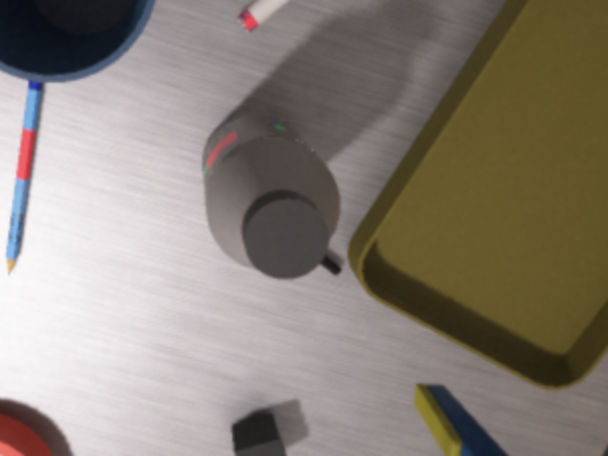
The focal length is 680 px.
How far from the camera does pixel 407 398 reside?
42.4 cm

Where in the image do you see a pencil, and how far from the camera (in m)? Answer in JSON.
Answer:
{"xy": [23, 172], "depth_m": 0.339}

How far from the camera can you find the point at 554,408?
441 millimetres

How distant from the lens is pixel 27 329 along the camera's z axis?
0.37 metres

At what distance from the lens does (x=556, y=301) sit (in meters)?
0.42

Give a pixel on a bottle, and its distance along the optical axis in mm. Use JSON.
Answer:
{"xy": [267, 196], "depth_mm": 246}

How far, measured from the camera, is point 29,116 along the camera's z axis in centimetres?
33.1

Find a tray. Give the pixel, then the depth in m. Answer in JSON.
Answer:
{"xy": [582, 150], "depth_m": 0.390}

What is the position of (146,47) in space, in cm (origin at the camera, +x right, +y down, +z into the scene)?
(-8.1, -9.3, 33.7)

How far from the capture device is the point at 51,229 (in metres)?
0.36

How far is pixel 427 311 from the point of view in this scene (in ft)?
1.33

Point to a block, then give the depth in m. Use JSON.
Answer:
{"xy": [259, 450], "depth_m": 0.390}

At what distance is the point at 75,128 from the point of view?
0.34 m

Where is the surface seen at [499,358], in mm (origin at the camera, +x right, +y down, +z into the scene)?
(105, 71, 409)
